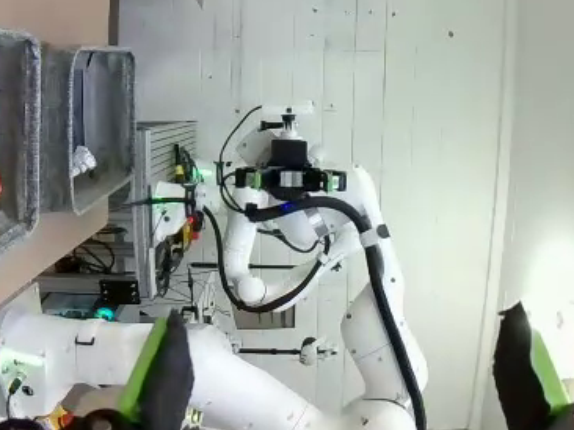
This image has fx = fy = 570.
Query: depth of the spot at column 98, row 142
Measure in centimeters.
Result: 94.4 cm
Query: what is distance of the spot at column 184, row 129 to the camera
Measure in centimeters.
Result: 263.9 cm
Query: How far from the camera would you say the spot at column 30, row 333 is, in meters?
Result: 0.883 m
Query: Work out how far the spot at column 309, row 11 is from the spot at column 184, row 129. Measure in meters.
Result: 1.252 m
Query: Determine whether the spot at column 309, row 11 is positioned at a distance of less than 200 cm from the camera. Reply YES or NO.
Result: NO
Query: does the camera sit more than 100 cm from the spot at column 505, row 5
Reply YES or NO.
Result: YES
